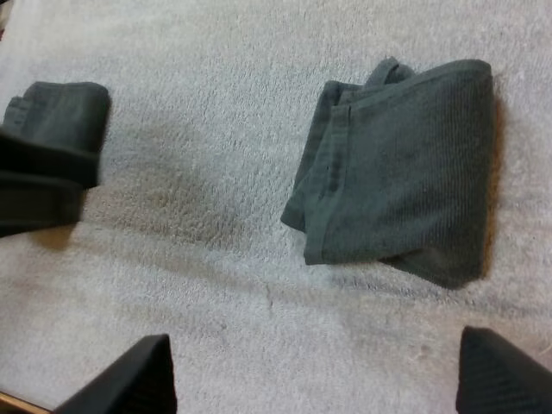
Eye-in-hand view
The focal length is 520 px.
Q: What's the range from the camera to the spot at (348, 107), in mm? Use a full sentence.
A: The camera sees the spot at (348, 107) at a depth of 390 mm.
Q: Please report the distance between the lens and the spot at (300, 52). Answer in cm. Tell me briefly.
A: The depth of the spot at (300, 52) is 45.6 cm.
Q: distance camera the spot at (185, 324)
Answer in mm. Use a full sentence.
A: Relative to the camera, the spot at (185, 324) sits at a depth of 444 mm.
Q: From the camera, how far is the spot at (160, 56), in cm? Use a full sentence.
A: The spot at (160, 56) has a depth from the camera of 53.6 cm.
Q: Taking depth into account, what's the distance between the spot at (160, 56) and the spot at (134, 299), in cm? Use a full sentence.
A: The actual distance between the spot at (160, 56) and the spot at (134, 299) is close to 24.5 cm.
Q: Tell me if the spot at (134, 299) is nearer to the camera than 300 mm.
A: No.
